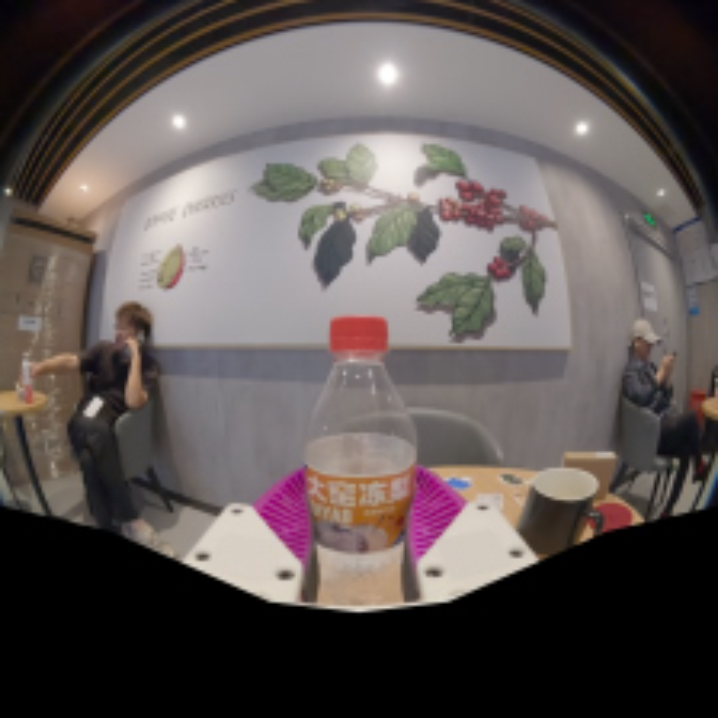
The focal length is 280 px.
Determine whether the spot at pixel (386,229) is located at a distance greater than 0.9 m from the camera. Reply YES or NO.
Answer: YES
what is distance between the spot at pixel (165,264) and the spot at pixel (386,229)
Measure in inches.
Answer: 50.2
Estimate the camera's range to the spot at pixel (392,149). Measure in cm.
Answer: 119.8
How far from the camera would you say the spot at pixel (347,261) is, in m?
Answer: 1.235
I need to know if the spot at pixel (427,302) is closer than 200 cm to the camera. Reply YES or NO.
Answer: YES
